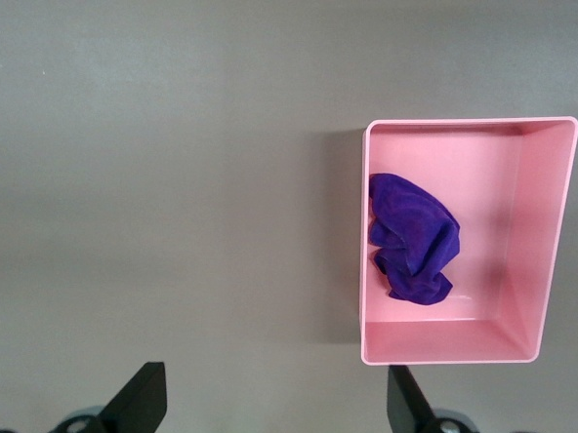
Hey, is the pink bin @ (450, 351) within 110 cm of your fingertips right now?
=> Yep
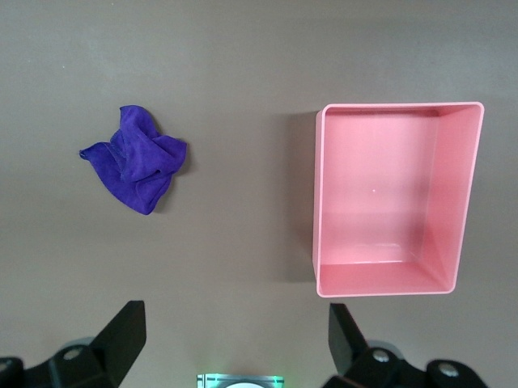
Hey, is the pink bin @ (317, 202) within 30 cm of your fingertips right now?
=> Nope
